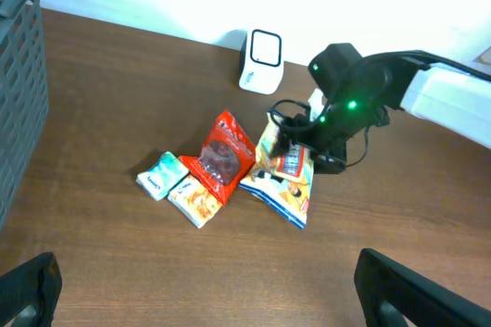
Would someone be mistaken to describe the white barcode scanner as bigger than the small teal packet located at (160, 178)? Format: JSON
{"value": "no"}
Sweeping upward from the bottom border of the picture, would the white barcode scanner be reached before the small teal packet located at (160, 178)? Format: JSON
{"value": "no"}
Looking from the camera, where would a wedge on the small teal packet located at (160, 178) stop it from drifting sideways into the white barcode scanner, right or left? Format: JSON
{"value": "right"}
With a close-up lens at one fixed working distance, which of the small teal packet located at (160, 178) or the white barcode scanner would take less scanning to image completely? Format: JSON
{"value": "the small teal packet"}
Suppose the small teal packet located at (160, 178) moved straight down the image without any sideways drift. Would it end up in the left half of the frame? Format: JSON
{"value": "yes"}
